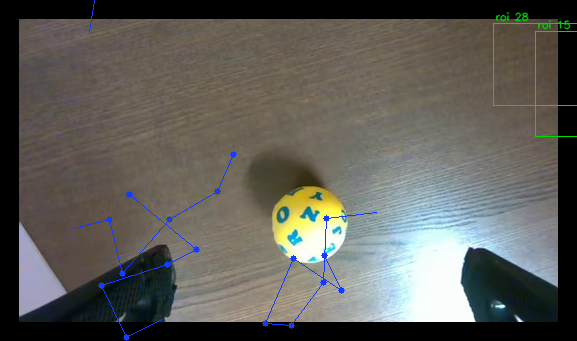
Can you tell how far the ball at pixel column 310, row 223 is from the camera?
about 25 cm
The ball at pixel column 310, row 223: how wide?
about 6 cm
